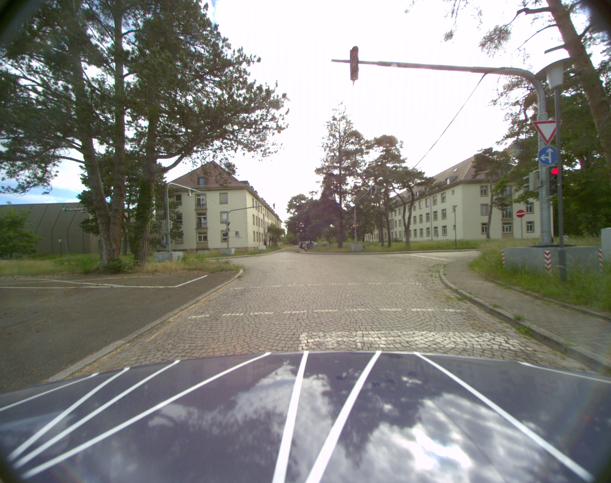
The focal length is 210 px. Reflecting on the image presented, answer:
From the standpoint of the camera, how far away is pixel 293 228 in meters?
47.2

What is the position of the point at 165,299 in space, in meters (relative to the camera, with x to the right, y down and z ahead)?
(-4.52, 1.77, 6.88)

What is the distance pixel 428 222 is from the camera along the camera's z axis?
51.1 m

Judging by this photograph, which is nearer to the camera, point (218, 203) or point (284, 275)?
point (284, 275)

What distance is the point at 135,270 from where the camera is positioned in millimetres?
12014

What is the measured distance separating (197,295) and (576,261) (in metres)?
10.6

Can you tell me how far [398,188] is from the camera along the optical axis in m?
26.2

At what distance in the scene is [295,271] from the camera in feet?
40.1

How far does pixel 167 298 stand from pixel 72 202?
50354 millimetres

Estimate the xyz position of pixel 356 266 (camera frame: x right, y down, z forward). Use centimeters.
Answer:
(320, 145, 1387)

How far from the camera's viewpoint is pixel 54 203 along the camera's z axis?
38838 millimetres

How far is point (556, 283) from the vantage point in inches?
203

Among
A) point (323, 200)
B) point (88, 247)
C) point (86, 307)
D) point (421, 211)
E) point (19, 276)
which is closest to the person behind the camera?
point (86, 307)

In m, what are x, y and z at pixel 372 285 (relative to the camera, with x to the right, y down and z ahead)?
(2.41, 1.54, 7.91)

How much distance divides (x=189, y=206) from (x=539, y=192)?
143ft

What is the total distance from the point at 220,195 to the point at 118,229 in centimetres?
2914

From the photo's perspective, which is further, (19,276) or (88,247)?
(88,247)

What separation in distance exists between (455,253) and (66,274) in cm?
2924

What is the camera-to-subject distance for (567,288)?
15.9ft

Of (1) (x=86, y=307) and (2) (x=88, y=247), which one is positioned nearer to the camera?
(1) (x=86, y=307)

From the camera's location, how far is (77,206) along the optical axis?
39014mm

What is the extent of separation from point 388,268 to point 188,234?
1485 inches

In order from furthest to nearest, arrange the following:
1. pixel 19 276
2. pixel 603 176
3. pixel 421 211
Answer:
pixel 421 211 → pixel 19 276 → pixel 603 176
